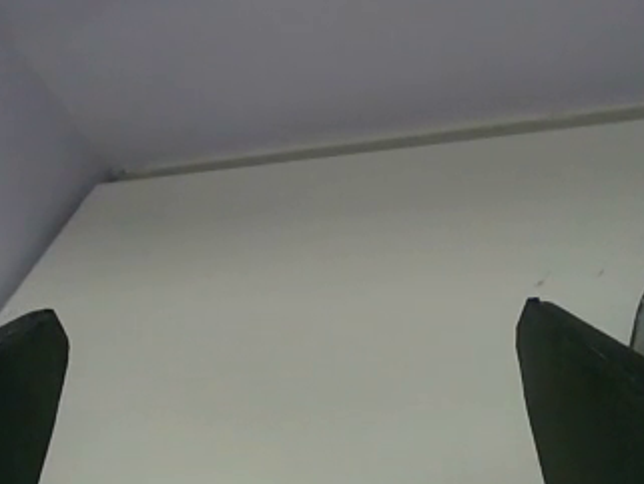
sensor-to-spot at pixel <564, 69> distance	72.3cm
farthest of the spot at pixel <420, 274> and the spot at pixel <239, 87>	The spot at pixel <239, 87>
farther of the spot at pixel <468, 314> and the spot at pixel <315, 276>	The spot at pixel <315, 276>
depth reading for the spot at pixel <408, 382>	59.4cm
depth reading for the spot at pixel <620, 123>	70.2cm
